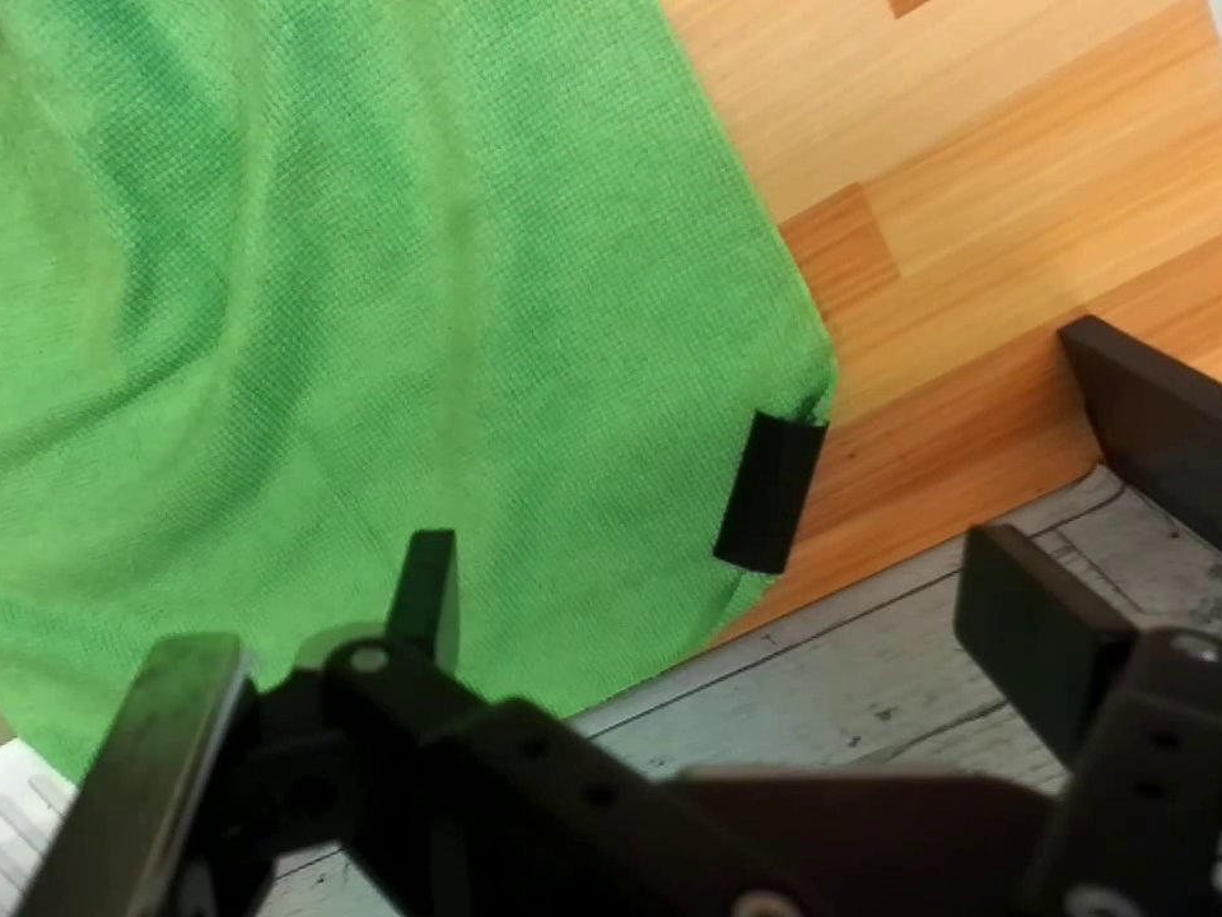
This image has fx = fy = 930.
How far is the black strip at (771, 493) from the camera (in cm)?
26.8
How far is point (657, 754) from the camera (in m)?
0.287
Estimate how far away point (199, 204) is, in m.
0.264
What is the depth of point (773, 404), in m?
0.270
